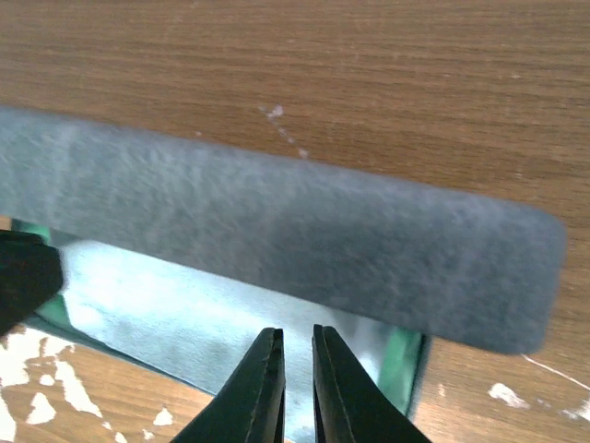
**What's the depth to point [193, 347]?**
approximately 13.1 cm

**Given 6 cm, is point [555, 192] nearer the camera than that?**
no

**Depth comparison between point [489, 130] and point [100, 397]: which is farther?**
point [100, 397]

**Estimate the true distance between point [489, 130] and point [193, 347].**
approximately 12.5 cm

